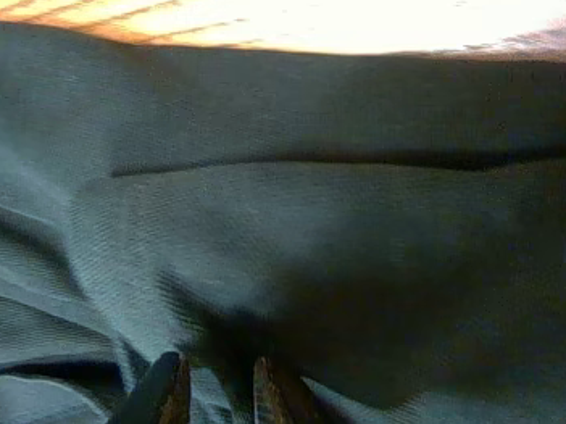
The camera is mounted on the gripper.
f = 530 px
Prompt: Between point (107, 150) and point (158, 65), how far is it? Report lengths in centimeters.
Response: About 2.6 cm

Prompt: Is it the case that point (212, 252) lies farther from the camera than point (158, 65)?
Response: No

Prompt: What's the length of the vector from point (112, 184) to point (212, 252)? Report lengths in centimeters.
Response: About 3.2 cm

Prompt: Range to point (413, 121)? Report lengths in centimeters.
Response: About 11.6 cm

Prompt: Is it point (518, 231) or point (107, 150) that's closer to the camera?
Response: Point (518, 231)

